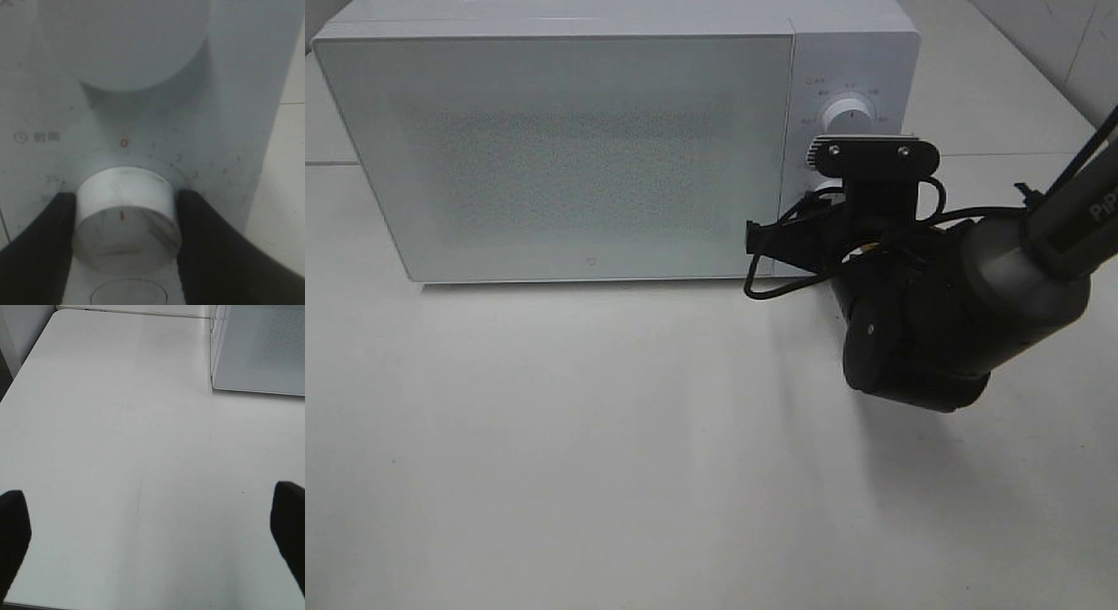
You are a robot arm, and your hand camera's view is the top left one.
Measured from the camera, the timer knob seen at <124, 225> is 107 millimeters away.
